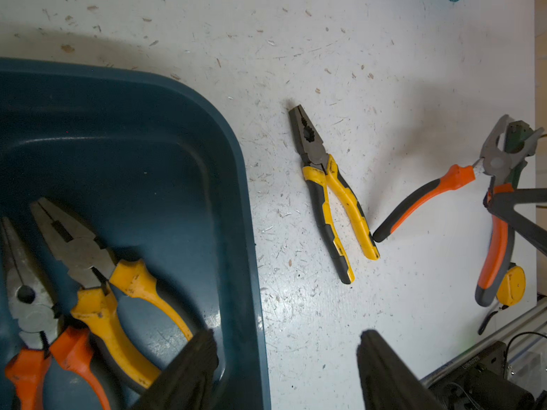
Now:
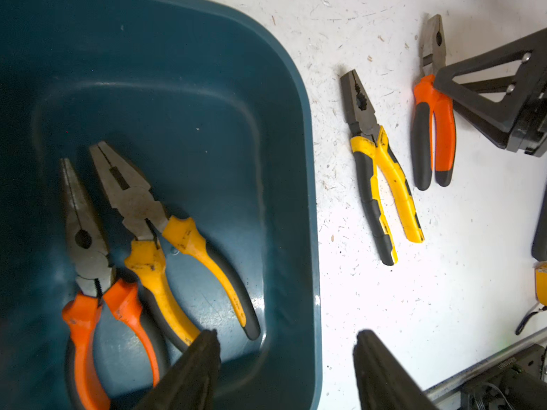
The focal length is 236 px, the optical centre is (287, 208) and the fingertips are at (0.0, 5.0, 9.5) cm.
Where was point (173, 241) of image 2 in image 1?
[121, 286]
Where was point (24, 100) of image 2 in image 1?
out of view
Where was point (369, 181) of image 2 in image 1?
[321, 207]
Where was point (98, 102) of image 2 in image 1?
[39, 157]
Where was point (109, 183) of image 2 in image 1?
[51, 237]
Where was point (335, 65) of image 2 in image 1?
[284, 100]
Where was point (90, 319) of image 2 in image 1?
[36, 372]
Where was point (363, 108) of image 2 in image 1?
[311, 140]
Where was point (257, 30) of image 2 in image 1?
[184, 92]
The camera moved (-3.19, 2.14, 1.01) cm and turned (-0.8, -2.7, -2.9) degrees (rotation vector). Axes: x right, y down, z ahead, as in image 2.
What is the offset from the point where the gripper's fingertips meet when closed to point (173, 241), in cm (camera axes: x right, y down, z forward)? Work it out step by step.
Same point in image 1: (121, 286)
Lens distortion: small
With the camera's turn undone = (121, 286) rotated by (0.8, 2.7, 2.9) degrees = (134, 272)
Shift in x = 134 - 173 = -39 px
Pixels from centre = 134 - 287 = -153 px
Depth = (focal length × move right - pixels from centre × move ahead) / shift = (236 × (-3.19) - (-153) × 1.01) / (-39) = (-752.84 - (-154.53)) / (-39) = -598.31 / (-39) = 15.3 cm
Right of the camera = (x - centre x) × depth / focal length = (173 - 287) × 15.3 / 236 = -7.4 cm
Down from the camera = (y - centre y) × depth / focal length = (241 - 208) × 15.3 / 236 = 2.1 cm
Offset = (right, down, depth) - fingertips = (-7.4, 2.1, 15.3) - (0.0, 5.0, 9.5) = (-7.4, -2.9, 5.8) cm
Would the fingertips close on that exact spot? no
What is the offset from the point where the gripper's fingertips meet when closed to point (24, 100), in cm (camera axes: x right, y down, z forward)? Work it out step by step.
Same point in image 1: out of view, so can't triangulate
Depth by eye ≈ 12.9 cm
Right of the camera ≈ -14.5 cm
Down from the camera ≈ -5.5 cm
Offset = (right, down, depth) - fingertips = (-14.5, -5.5, 12.9) - (0.0, 5.0, 9.5) = (-14.5, -10.5, 3.4) cm
Would the fingertips close on that exact spot? no
